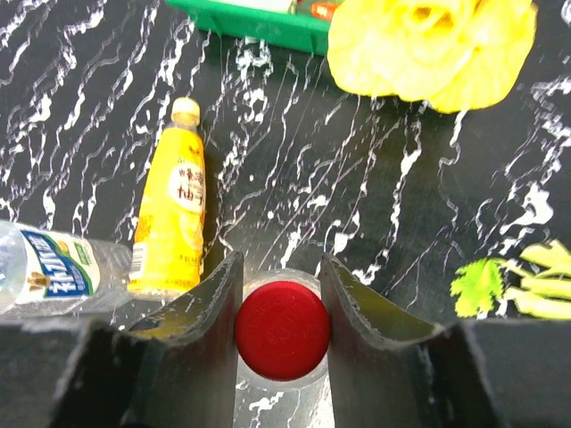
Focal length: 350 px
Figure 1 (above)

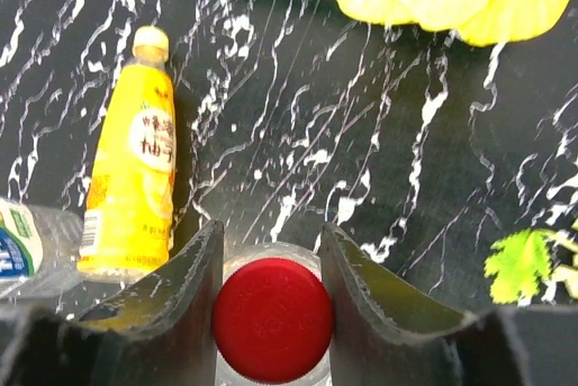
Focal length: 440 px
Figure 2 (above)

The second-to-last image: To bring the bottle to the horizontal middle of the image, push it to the right.
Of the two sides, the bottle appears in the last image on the left.
